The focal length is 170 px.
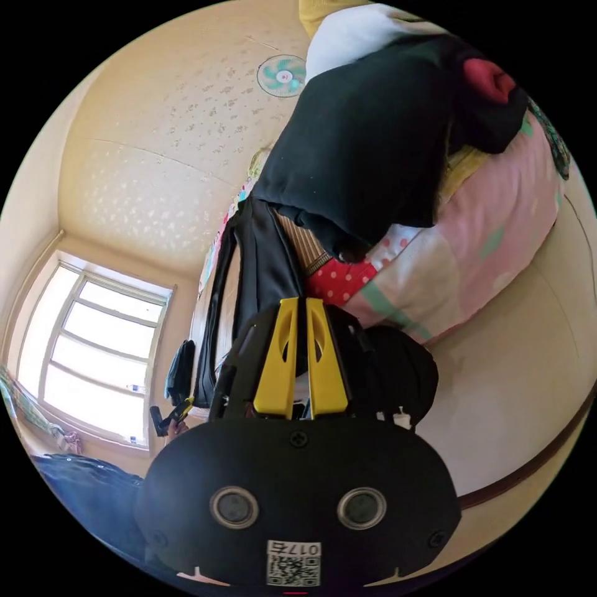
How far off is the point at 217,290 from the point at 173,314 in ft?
5.147

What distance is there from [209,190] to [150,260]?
1358 mm

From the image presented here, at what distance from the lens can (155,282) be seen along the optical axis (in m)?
1.838

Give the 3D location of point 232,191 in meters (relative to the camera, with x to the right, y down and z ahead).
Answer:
(-0.657, -1.153, 1.471)

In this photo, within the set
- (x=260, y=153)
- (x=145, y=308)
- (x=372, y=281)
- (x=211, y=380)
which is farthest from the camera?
(x=145, y=308)

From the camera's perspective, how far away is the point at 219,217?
166.9 cm

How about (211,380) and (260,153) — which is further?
(260,153)

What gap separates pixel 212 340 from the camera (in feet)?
2.060

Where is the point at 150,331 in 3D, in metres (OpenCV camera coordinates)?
(-1.880, 0.333, 1.724)

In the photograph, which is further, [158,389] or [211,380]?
[158,389]

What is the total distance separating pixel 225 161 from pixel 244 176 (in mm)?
246

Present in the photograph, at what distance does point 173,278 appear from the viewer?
2.055 metres

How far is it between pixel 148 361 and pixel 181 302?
0.856m

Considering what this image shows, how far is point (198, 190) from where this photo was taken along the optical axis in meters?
1.371

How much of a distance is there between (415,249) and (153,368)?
2.187 m

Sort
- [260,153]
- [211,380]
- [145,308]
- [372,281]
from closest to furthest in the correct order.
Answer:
[372,281]
[211,380]
[260,153]
[145,308]

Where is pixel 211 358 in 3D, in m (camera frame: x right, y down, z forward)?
(-0.317, 0.195, 0.578)

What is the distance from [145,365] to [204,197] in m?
1.977

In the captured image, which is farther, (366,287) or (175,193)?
(175,193)

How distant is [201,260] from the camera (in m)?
2.085

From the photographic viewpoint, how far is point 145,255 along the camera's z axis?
5.818ft

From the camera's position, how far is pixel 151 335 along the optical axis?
171.7 centimetres

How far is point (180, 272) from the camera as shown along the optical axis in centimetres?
215.6
